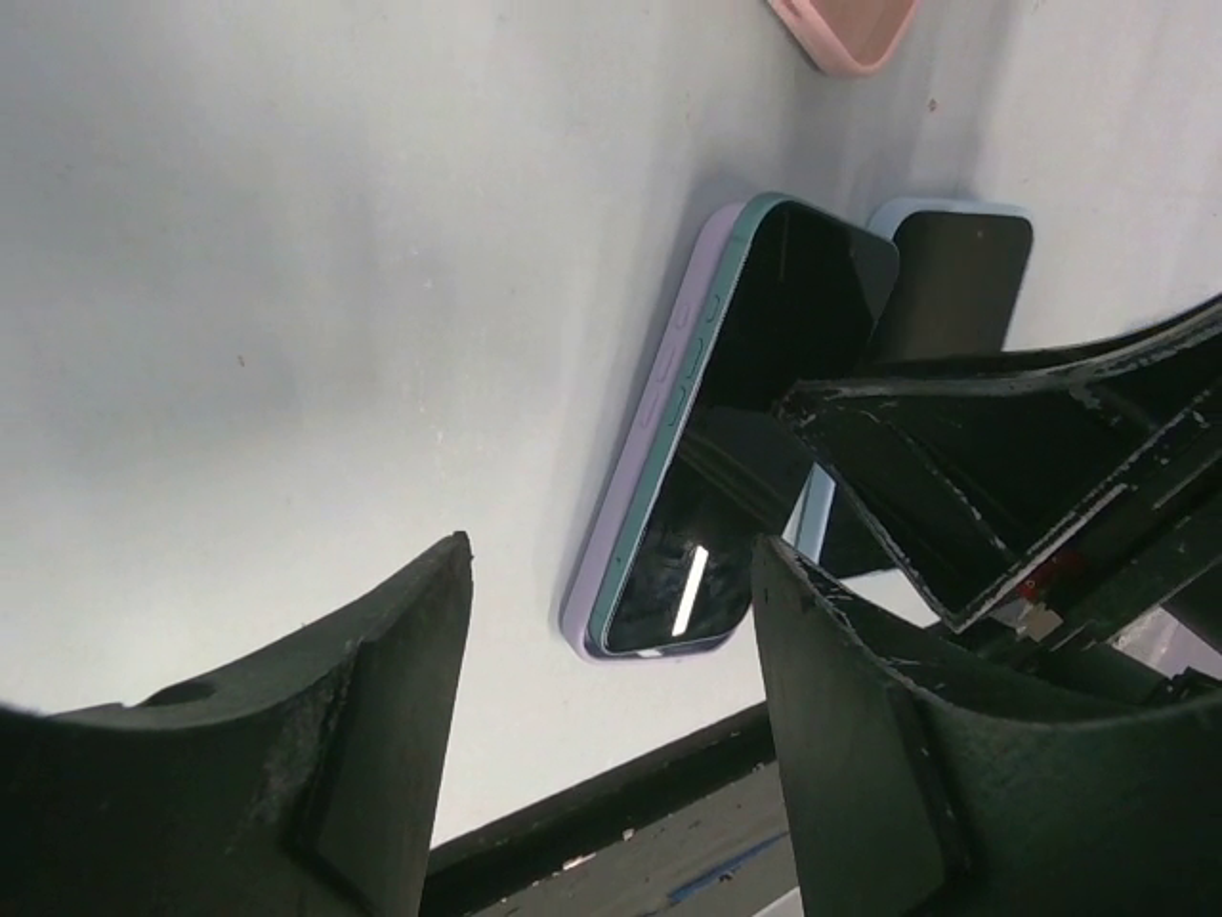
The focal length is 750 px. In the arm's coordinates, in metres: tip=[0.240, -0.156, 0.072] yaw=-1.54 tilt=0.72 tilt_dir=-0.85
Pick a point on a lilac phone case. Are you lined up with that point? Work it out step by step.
Lilac phone case: pixel (650, 411)
Spot straight below the gripper: (474, 445)
Error right in the picture ≈ 0.053 m
Error up in the picture ≈ -0.001 m
Picture right, in the arm's axes = (cos(yaw), sin(yaw)) = (cos(-1.54), sin(-1.54)) = (0.031, -1.000)
Picture up, in the arm's axes = (-sin(yaw), cos(yaw)) = (1.000, 0.031)
Move = error right × picture right + error up × picture up = 0.053 × (0.031, -1.000) + (-0.001) × (1.000, 0.031) = (0.001, -0.053) m
New position = tip + move = (0.240, -0.156) + (0.001, -0.053) = (0.241, -0.209) m
Distance to move = √(0.001² + (-0.053)²) = 0.053 m
Lined up (within 0.02 m)? 0.053 ≥ 0.02, so no
